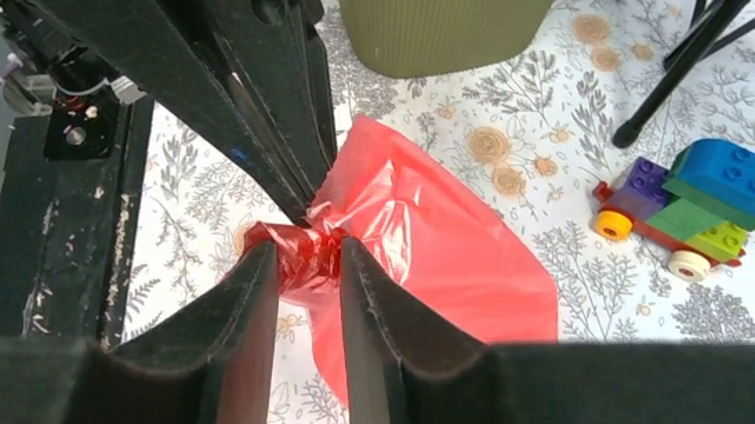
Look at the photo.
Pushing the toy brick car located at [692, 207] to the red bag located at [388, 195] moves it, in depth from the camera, closer
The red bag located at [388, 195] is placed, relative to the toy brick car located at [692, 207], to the left in this shot.
